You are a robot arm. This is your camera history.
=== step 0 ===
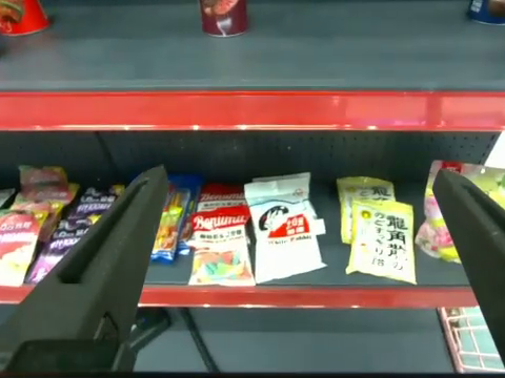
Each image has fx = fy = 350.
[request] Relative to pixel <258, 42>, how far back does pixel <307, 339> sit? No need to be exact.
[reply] 0.50 m
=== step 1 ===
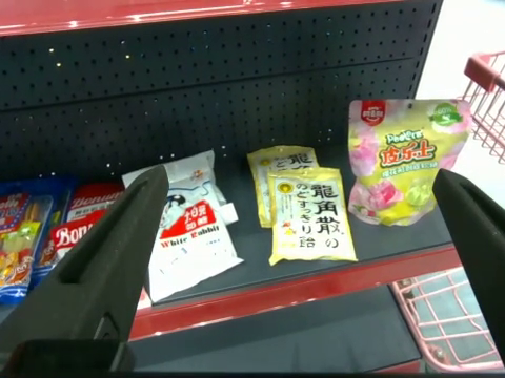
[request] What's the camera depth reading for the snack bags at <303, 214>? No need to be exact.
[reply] 0.55 m
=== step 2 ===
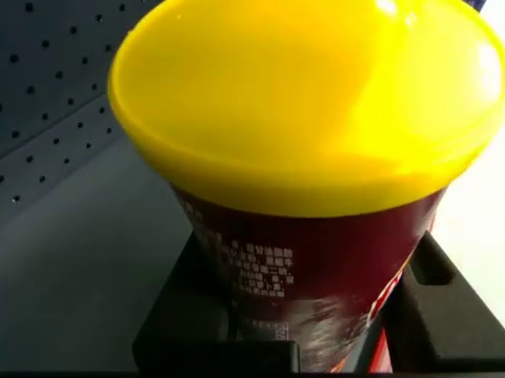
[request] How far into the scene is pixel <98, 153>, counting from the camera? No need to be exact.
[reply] 0.35 m
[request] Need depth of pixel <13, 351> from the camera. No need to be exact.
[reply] 0.24 m
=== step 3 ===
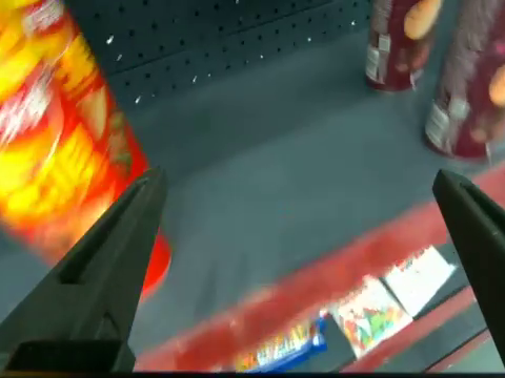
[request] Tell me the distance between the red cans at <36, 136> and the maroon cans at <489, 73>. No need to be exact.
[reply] 0.29 m
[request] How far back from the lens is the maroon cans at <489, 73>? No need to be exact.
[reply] 0.24 m
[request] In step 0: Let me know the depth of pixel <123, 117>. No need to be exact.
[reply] 0.38 m
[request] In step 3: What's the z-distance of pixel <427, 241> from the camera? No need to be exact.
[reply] 0.28 m
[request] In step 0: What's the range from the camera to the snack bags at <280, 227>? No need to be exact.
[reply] 0.69 m
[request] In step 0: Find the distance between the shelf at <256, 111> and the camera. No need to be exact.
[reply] 0.37 m
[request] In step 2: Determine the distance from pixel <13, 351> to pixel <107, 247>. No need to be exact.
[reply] 0.09 m
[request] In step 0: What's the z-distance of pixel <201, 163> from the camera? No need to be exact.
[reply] 0.82 m
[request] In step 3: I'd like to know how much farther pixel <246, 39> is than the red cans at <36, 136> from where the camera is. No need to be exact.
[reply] 0.28 m
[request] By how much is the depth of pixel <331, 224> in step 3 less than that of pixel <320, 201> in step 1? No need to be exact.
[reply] 0.29 m
